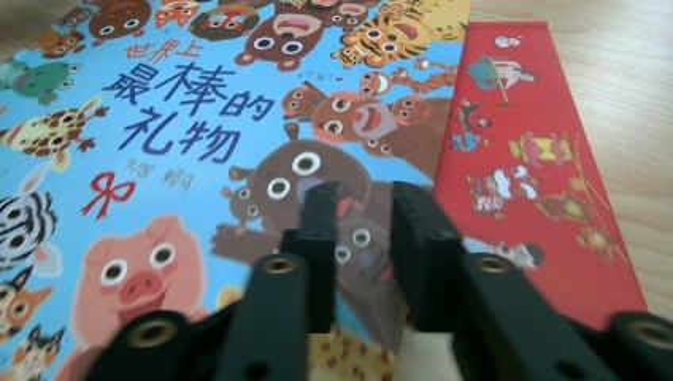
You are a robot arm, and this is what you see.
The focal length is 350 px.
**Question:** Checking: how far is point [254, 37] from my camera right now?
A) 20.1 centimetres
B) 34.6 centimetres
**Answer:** A)

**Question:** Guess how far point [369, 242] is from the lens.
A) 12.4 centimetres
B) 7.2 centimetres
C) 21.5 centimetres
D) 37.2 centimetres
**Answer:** A)

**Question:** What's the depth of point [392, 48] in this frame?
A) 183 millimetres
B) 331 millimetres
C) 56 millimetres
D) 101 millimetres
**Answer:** A)

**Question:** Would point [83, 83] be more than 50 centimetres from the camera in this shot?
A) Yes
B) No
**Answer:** B)

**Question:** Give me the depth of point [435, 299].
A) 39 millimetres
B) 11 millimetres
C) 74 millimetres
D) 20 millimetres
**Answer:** C)

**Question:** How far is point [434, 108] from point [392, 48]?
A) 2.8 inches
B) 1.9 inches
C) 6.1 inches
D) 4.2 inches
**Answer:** B)

